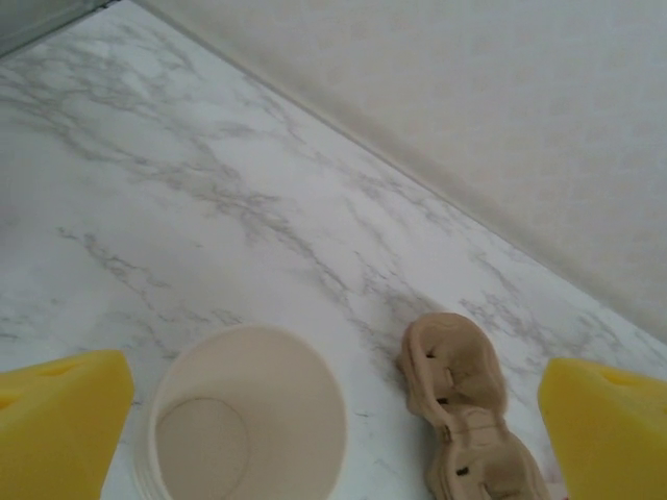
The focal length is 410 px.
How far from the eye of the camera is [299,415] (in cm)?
21.9

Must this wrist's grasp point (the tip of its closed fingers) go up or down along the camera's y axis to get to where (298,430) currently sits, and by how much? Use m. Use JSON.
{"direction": "down", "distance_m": 0.069}

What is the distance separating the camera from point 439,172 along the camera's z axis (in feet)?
2.03

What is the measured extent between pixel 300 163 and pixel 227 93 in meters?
0.13

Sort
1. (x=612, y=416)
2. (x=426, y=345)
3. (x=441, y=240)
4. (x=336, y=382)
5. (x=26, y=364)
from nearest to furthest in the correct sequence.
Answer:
1. (x=612, y=416)
2. (x=336, y=382)
3. (x=26, y=364)
4. (x=426, y=345)
5. (x=441, y=240)

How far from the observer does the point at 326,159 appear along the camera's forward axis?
1.768ft

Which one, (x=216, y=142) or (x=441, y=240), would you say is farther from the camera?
(x=441, y=240)

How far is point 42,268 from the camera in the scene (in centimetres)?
30.9

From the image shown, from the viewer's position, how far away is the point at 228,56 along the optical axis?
1.836ft

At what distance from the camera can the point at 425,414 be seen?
1.170 feet

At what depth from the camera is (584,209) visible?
59.6cm

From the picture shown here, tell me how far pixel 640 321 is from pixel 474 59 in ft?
1.85

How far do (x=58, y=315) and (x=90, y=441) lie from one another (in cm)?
26.6

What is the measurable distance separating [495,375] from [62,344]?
0.38m

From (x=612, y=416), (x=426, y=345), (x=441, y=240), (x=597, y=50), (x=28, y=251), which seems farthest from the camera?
(x=441, y=240)

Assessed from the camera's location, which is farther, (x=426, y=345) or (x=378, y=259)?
(x=378, y=259)

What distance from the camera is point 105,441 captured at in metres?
0.09

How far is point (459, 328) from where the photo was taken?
1.352ft

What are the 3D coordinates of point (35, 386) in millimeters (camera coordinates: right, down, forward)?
(-53, 25, 73)

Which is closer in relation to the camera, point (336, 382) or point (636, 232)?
point (336, 382)

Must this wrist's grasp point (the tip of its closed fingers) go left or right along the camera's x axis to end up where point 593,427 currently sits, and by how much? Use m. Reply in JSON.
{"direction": "right", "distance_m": 0.049}

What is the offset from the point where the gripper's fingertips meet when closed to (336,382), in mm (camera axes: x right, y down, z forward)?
(1, 35, 101)

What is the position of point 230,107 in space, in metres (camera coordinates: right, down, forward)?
(-0.125, -0.173, 0.502)

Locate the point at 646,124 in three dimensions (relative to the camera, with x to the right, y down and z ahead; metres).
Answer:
(0.379, -0.149, 0.487)

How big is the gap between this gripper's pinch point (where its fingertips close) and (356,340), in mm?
326

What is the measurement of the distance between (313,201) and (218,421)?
0.27m

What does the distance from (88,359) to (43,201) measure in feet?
1.05
